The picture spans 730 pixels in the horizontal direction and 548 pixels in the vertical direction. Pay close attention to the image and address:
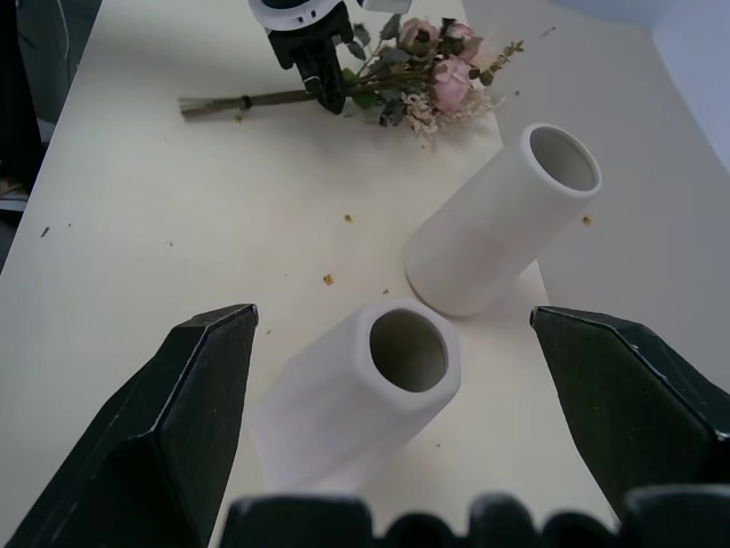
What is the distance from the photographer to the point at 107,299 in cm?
26.7

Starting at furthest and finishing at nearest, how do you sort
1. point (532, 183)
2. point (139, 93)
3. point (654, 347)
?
point (139, 93) → point (532, 183) → point (654, 347)

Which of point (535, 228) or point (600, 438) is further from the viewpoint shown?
point (535, 228)

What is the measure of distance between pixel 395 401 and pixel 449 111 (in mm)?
371

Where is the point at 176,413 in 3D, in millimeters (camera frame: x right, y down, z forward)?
(-25, 19, 61)

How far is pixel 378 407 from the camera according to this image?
6.45 inches

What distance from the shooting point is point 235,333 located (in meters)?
0.088

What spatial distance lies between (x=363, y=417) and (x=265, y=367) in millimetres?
126

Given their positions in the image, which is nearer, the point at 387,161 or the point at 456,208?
the point at 456,208

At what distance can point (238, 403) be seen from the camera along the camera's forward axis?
0.091 m

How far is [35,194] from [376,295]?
235mm

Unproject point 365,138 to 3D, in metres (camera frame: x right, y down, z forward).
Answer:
(0.004, -0.124, 0.415)

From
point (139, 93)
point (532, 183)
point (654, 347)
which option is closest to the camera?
point (654, 347)

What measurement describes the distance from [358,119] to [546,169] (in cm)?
20.0

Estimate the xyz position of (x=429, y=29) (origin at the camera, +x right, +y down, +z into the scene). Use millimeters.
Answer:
(62, -222, 408)

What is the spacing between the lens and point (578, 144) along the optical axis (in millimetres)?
275

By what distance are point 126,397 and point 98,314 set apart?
0.233 m

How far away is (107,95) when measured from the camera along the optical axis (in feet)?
1.101

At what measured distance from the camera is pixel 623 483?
0.238 ft

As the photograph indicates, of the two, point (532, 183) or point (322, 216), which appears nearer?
point (532, 183)

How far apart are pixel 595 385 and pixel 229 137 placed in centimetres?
34.0

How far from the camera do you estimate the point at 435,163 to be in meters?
0.435

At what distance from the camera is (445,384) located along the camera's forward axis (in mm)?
163
